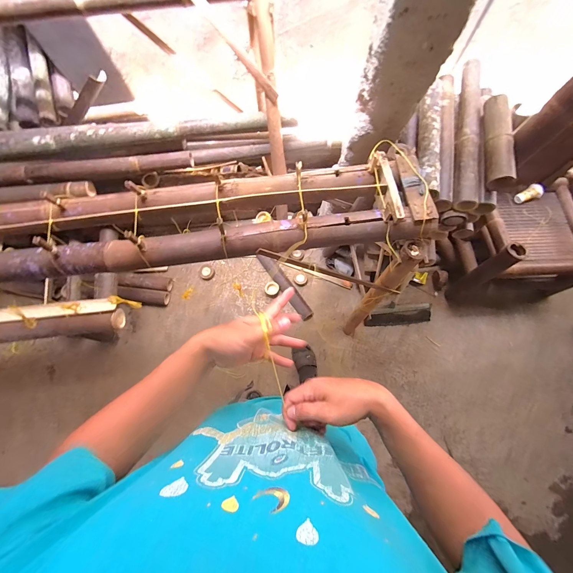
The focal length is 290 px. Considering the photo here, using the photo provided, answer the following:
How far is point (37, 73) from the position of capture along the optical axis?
121.9 centimetres

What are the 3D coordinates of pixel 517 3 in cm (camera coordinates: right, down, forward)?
(93.4, -114.3, 115.5)

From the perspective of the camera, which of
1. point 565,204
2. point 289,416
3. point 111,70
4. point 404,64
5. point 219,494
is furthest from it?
point 565,204

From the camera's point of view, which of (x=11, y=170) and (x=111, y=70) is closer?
(x=11, y=170)

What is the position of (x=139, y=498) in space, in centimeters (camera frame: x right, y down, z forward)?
(-13.2, 19.1, 25.7)

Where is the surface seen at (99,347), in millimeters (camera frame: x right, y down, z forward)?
(-1007, 327, 1536)

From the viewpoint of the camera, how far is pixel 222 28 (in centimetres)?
116.8

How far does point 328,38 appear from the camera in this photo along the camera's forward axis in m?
1.230

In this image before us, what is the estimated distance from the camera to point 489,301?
173.4 cm

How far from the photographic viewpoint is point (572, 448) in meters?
1.449

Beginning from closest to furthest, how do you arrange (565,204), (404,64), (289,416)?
(289,416) < (404,64) < (565,204)

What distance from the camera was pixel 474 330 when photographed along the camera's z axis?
1568mm

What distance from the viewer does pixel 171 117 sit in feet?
5.235

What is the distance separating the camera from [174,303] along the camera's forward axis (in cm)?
159.1

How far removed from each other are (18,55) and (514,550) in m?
2.249

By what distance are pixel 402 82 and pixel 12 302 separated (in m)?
1.913

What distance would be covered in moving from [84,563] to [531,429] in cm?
189.7

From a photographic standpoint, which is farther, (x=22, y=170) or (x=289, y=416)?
(x=22, y=170)

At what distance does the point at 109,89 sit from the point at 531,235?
7.116 feet

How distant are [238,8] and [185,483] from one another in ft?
5.093

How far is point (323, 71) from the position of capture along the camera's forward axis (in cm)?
132.0

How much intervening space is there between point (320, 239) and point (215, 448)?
1.547 ft

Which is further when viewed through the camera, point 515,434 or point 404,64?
point 515,434
